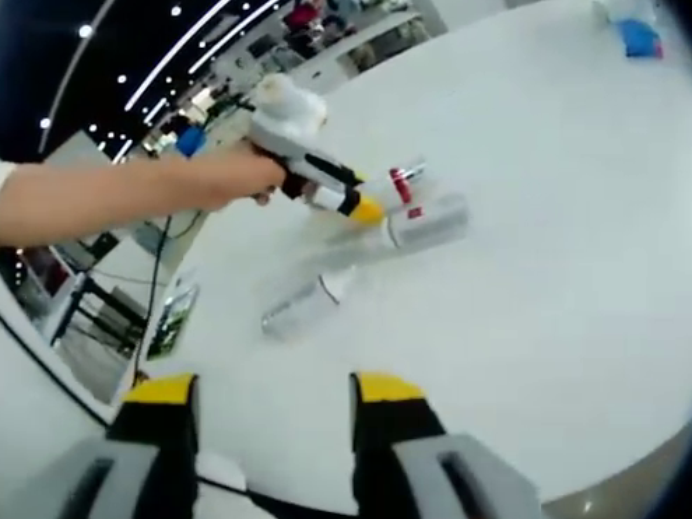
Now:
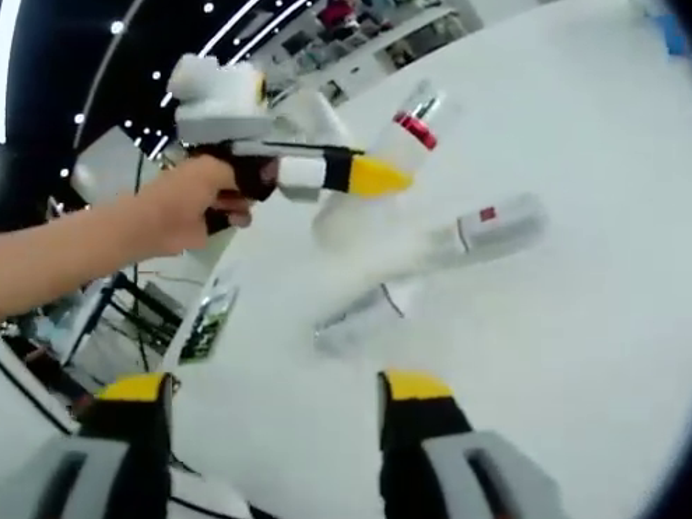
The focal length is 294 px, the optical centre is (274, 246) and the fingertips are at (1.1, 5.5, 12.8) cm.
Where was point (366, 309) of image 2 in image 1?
[307, 299]
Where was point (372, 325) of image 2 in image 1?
[312, 313]
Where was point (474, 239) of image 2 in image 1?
[403, 235]
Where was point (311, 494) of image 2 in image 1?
[266, 465]
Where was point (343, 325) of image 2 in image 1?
[287, 314]
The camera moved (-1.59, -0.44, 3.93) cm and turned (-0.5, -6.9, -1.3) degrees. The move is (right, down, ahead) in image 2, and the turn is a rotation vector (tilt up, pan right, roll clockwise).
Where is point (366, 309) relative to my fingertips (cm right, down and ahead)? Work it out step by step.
In image 1: (307, 299)
Lens distortion: too large to triangulate
Depth ≈ 24.5 cm
Right of the camera ≈ 8.1 cm
Down from the camera ≈ 5.6 cm
Offset = (right, down, depth) − fingertips = (8.1, 5.6, 24.5) − (1.1, 5.5, 12.8) = (7.0, 0.1, 11.7) cm
If I closed now, would that point be between the fingertips? no
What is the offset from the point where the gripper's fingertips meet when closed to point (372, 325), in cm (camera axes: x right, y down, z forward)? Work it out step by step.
In image 1: (312, 313)
Lens distortion: too large to triangulate
Depth ≈ 24.5 cm
Right of the camera ≈ 8.7 cm
Down from the camera ≈ 7.0 cm
Offset = (right, down, depth) − fingertips = (8.7, 7.0, 24.5) − (1.1, 5.5, 12.8) = (7.6, 1.5, 11.7) cm
If I closed now, would that point be between the fingertips? no
